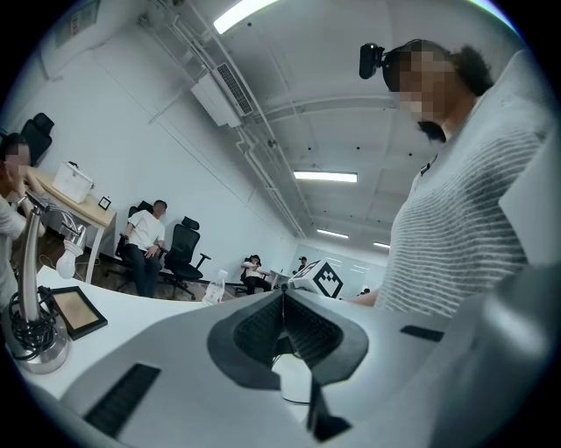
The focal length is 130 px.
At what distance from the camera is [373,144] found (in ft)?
6.36

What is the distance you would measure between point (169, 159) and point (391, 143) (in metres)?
3.73

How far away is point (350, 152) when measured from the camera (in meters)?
2.35

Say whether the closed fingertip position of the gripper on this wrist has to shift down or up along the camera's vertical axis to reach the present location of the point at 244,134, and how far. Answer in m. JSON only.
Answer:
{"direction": "up", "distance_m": 1.654}

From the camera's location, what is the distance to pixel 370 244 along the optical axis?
484.6cm

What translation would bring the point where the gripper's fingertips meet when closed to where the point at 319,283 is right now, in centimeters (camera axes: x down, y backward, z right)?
(3.7, -7.4, 5.0)

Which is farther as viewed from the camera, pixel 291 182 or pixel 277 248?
pixel 277 248

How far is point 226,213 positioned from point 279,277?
9.940ft

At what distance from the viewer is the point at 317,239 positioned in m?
5.70

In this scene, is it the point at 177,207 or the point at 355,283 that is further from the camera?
the point at 355,283

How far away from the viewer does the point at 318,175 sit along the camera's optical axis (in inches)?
88.75

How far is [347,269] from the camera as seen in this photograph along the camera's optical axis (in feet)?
15.73

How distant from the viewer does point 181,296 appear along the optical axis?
5.225 feet

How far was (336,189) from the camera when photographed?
3.63 metres

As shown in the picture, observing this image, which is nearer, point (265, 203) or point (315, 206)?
point (265, 203)

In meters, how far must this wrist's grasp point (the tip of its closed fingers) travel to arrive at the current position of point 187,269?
2.23

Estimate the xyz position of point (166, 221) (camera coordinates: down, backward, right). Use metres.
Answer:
(-0.032, -1.757, -1.848)

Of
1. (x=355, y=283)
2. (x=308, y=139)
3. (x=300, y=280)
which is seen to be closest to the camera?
(x=300, y=280)

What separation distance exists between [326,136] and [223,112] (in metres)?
1.89

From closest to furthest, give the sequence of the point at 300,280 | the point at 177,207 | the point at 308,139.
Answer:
the point at 300,280 → the point at 177,207 → the point at 308,139

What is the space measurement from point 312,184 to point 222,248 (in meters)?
3.04

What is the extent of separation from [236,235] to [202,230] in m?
0.91

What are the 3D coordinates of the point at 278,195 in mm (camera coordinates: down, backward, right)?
(-744, -3431, -57)

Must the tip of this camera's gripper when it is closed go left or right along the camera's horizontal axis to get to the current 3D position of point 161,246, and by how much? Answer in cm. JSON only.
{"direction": "left", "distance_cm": 163.9}

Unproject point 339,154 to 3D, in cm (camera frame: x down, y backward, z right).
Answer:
(-148.3, -250.2, 125.9)

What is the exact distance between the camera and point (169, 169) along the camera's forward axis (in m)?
1.65

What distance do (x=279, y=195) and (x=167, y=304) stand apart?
327.6 cm
